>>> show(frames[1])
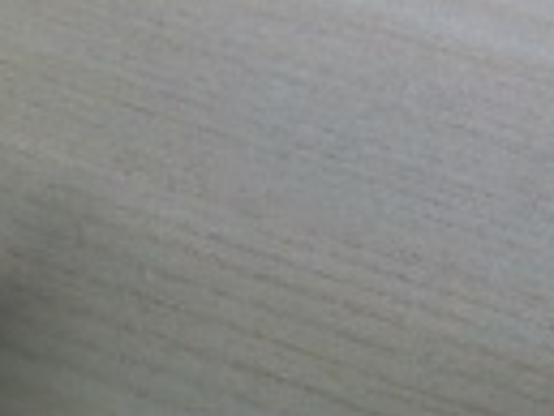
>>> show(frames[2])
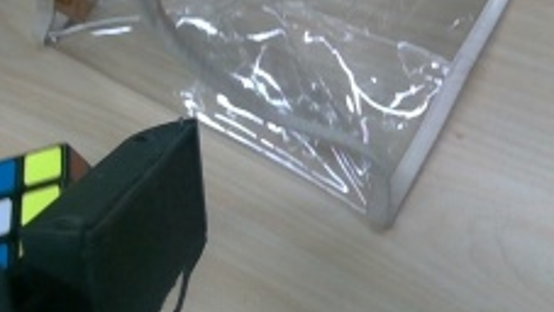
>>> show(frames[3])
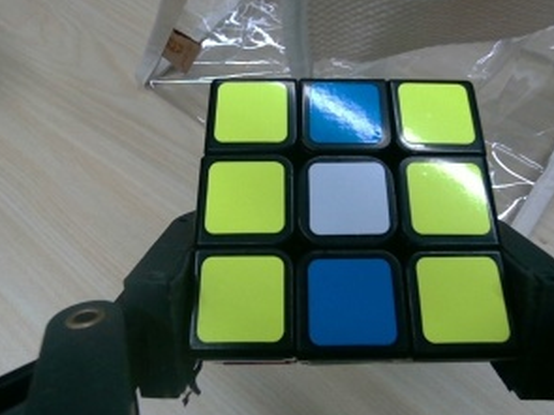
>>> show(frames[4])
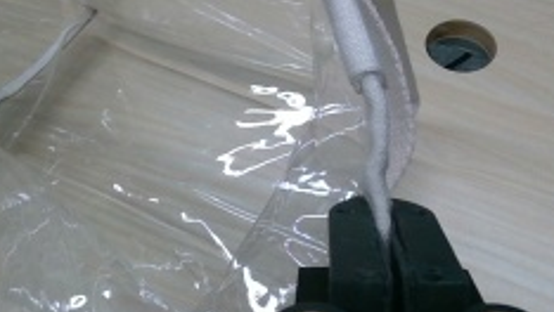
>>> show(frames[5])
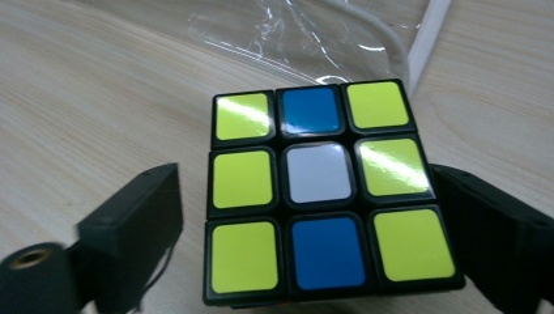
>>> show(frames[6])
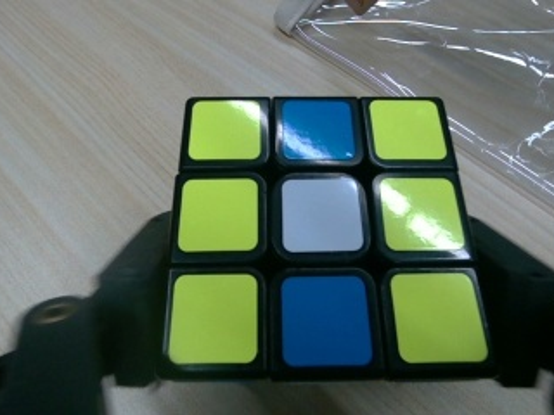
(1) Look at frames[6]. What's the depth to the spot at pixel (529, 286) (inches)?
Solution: 2.4 inches
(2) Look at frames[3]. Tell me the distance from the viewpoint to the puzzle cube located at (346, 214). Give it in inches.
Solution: 3.1 inches
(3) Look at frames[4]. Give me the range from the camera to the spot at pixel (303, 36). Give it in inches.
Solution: 14.9 inches
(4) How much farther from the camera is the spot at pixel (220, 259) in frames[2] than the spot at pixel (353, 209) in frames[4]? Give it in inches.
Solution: 6.0 inches
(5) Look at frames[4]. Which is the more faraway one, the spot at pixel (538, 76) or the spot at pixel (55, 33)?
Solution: The spot at pixel (55, 33)
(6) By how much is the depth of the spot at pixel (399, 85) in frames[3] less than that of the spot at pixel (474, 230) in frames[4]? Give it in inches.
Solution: 7.6 inches
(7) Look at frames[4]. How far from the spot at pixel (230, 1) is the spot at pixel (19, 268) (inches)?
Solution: 9.3 inches
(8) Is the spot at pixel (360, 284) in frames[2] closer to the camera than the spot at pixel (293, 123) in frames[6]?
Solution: No
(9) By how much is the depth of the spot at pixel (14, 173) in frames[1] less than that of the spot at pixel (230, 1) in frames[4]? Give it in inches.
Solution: 11.9 inches
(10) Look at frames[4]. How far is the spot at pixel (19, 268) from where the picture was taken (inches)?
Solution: 11.9 inches
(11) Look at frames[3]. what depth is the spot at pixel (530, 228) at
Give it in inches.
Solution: 8.2 inches
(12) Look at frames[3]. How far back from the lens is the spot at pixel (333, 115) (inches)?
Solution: 3.5 inches
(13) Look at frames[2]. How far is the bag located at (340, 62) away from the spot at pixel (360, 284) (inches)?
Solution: 5.0 inches
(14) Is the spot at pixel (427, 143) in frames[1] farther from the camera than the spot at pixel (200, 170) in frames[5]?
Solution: No
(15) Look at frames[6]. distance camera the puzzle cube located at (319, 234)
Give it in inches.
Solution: 2.4 inches
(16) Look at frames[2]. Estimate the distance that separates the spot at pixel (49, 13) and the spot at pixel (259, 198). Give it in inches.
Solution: 7.1 inches
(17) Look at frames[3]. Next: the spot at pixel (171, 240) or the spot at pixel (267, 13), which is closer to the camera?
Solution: The spot at pixel (171, 240)
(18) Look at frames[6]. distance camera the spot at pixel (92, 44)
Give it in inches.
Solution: 6.4 inches
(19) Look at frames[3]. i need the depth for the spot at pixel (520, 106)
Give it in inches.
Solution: 9.8 inches
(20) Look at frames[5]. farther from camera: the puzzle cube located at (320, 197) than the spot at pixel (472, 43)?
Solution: No
